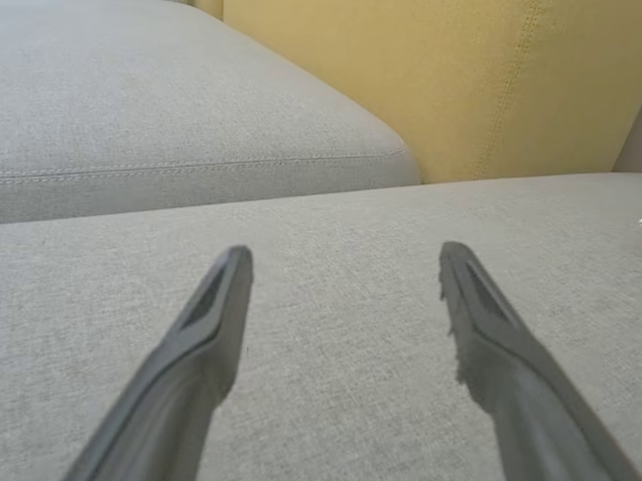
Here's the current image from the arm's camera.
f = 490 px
- depth to the spot at (x=449, y=442): 6.9 in
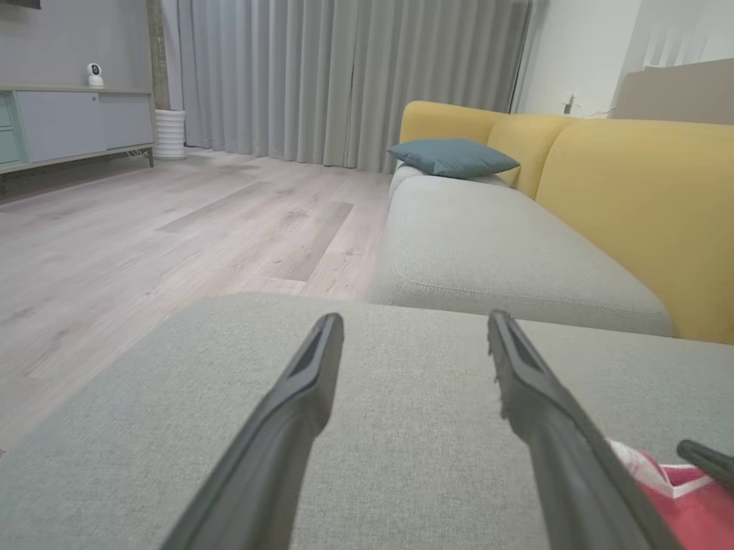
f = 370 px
- depth to the spot at (x=218, y=127): 147.8 in
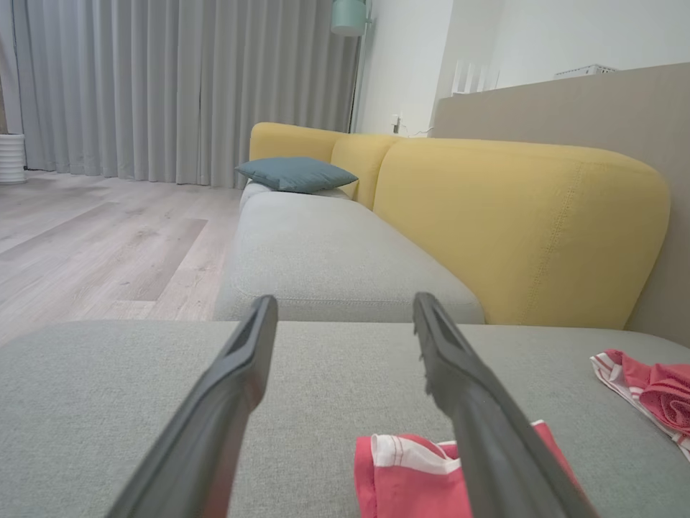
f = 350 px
- depth to the garment seen at (x=400, y=475): 8.0 in
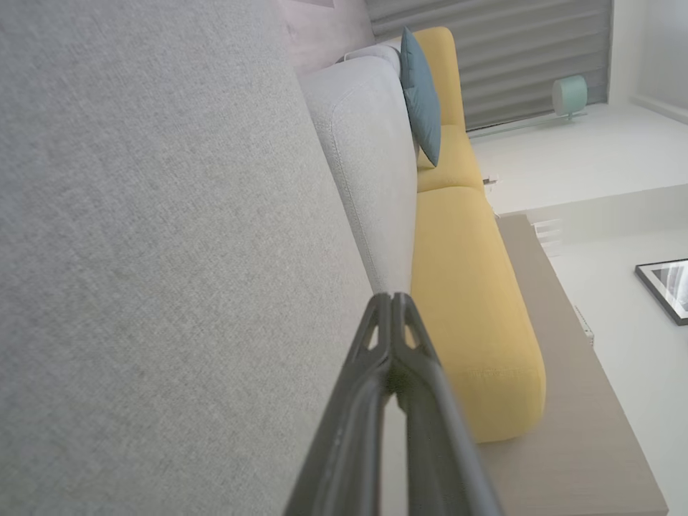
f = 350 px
- depth to the spot at (x=676, y=168): 69.9 in
